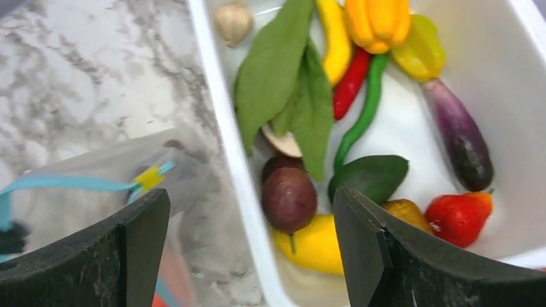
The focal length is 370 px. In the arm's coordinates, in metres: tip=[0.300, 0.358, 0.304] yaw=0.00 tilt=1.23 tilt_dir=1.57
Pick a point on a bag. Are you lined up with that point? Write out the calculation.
Bag: at (85, 186)
Where the gripper would land if lowered straight down: (258, 238)
Error right in the image ≈ -0.086 m
Error up in the image ≈ 0.013 m
Image right, in the arm's axes = (cos(yaw), sin(yaw)) = (cos(0.00), sin(0.00)) = (1.000, 0.000)
Image up, in the arm's axes = (-sin(yaw), cos(yaw)) = (0.000, 1.000)
Move = error right × image right + error up × image up = -0.086 × (1.000, 0.000) + 0.013 × (0.000, 1.000) = (-0.086, 0.013) m
Goal = tip + move = (0.300, 0.358) + (-0.086, 0.013) = (0.214, 0.371) m
Length of the move = √((-0.086)² + 0.013²) = 0.087 m
Lined up (within 0.02 m)? 0.087 ≥ 0.02, so no
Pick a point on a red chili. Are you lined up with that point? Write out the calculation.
Red chili: at (349, 84)
Where the gripper would land if lowered straight down: (258, 238)
Error right in the image ≈ 0.109 m
Error up in the image ≈ 0.198 m
Image right, in the arm's axes = (cos(yaw), sin(yaw)) = (cos(0.00), sin(0.00)) = (1.000, 0.000)
Image up, in the arm's axes = (-sin(yaw), cos(yaw)) = (0.000, 1.000)
Move = error right × image right + error up × image up = 0.109 × (1.000, 0.000) + 0.198 × (0.000, 1.000) = (0.109, 0.198) m
Goal = tip + move = (0.300, 0.358) + (0.109, 0.198) = (0.409, 0.556) m
Length of the move = √(0.109² + 0.198²) = 0.226 m
Lined up (within 0.02 m)? 0.226 ≥ 0.02, so no
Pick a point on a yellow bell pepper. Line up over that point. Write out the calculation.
Yellow bell pepper: at (377, 1)
Where the gripper would land if lowered straight down: (258, 238)
Error right in the image ≈ 0.135 m
Error up in the image ≈ 0.272 m
Image right, in the arm's axes = (cos(yaw), sin(yaw)) = (cos(0.00), sin(0.00)) = (1.000, 0.000)
Image up, in the arm's axes = (-sin(yaw), cos(yaw)) = (0.000, 1.000)
Move = error right × image right + error up × image up = 0.135 × (1.000, 0.000) + 0.272 × (0.000, 1.000) = (0.135, 0.272) m
Goal = tip + move = (0.300, 0.358) + (0.135, 0.272) = (0.435, 0.630) m
Length of the move = √(0.135² + 0.272²) = 0.304 m
Lined up to begin with (within 0.02 m)? 0.304 ≥ 0.02, so no
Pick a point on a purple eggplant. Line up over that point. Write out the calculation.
Purple eggplant: at (465, 143)
Where the gripper would land if lowered straight down: (258, 238)
Error right in the image ≈ 0.234 m
Error up in the image ≈ 0.117 m
Image right, in the arm's axes = (cos(yaw), sin(yaw)) = (cos(0.00), sin(0.00)) = (1.000, 0.000)
Image up, in the arm's axes = (-sin(yaw), cos(yaw)) = (0.000, 1.000)
Move = error right × image right + error up × image up = 0.234 × (1.000, 0.000) + 0.117 × (0.000, 1.000) = (0.234, 0.117) m
Goal = tip + move = (0.300, 0.358) + (0.234, 0.117) = (0.534, 0.475) m
Length of the move = √(0.234² + 0.117²) = 0.262 m
Lined up to begin with (within 0.02 m)? 0.262 ≥ 0.02, so no
